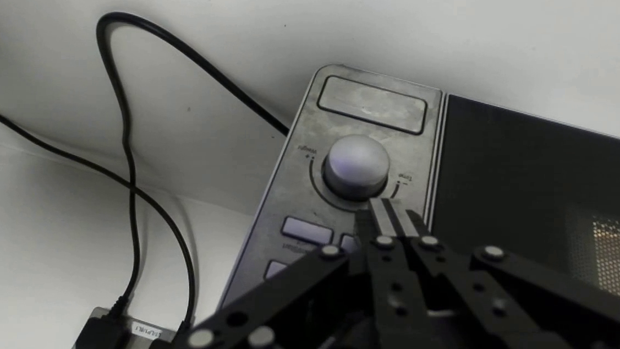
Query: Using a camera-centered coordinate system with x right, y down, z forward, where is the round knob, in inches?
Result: (0.9, -0.2, 7.0)
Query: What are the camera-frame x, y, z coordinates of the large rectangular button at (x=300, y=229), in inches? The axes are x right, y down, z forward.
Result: (-0.2, 0.9, 6.7)
